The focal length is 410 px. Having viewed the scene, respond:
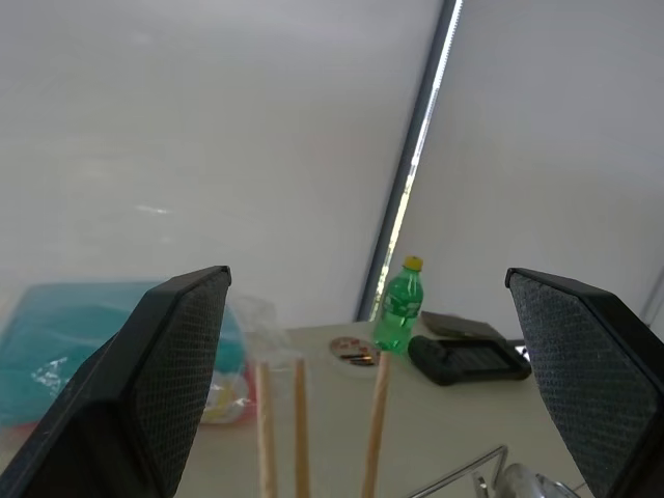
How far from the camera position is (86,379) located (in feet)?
0.203

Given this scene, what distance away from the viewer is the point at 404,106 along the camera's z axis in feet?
2.981

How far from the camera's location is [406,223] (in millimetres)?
990

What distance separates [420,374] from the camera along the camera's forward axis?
0.647 m

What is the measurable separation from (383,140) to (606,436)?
88.8 cm

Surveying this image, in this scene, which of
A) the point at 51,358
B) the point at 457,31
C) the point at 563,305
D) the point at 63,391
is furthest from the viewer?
the point at 457,31

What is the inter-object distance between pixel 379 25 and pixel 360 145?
0.237m

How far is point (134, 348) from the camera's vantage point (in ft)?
0.213

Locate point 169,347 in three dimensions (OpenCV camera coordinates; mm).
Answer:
(-27, 16, 69)

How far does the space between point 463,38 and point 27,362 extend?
92.4 cm

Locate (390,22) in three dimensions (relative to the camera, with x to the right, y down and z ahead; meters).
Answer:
(0.120, -0.464, 0.828)

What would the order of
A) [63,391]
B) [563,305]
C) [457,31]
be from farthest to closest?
[457,31]
[563,305]
[63,391]

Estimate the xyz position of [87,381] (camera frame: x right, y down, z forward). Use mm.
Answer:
(-37, 20, 61)

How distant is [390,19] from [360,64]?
11.4 centimetres

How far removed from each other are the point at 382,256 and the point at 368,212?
0.410 ft

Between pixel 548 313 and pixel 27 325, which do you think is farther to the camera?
pixel 27 325

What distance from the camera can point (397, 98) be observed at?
2.935 ft

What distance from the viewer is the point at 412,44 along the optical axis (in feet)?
2.856

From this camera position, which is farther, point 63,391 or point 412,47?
point 412,47

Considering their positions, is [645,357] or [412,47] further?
[412,47]

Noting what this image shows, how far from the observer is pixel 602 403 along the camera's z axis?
2.74 inches

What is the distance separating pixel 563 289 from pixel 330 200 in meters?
0.817

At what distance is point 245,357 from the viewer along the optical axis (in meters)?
0.442
